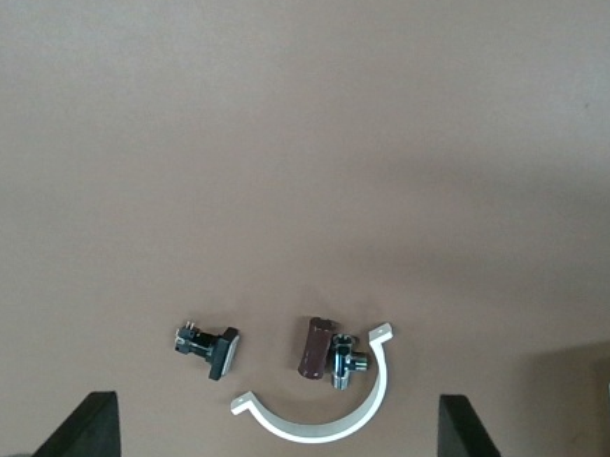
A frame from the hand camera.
- I want to know how far pixel column 249, row 456 is from the camera. (in millimeters) Digits only.
= 642
- How far into the scene is pixel column 561, row 295, counting from the camera? (in millimeters) Digits only.
= 592
- Where along the depth axis is pixel column 132, row 340, counting from the camera? (in millimeters) Digits only.
= 607
- What's the 3D distance pixel column 539, row 371 to pixel column 367, row 396? (in millimeters) Digits only.
= 198
- Tell me how far into the scene pixel column 539, row 371 sits, measured from the camera. (in millimeters) Digits only.
= 615
- Camera distance of pixel column 346, row 438? (in millimeters) Digits only.
= 636
- Checking: how far is pixel column 149, row 221 from my camera right now? (in millimeters) Digits only.
= 574
- Tell me how far into the scene pixel column 367, row 396 sits, measured from the camera. (in millimeters) Digits only.
= 620
